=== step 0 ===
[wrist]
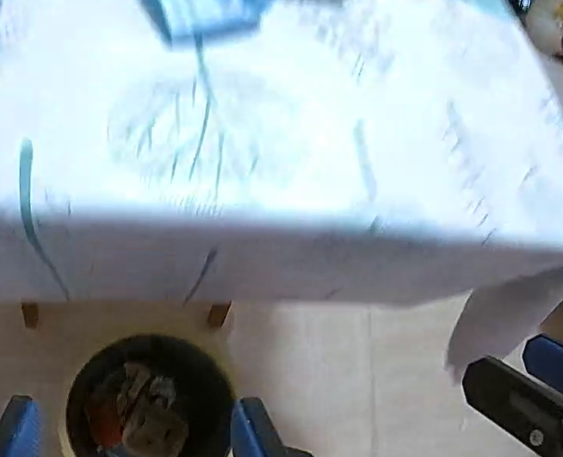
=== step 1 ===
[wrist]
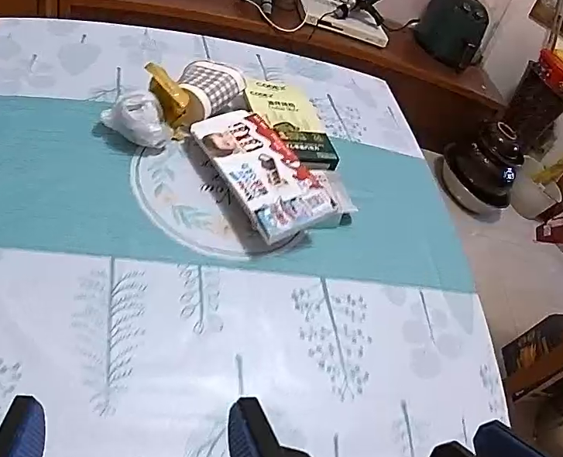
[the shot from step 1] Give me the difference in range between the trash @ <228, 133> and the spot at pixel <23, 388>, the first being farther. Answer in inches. 8.4
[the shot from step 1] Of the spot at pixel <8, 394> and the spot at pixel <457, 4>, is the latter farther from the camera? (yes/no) Yes
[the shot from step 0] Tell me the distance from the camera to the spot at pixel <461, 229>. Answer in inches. 10.3
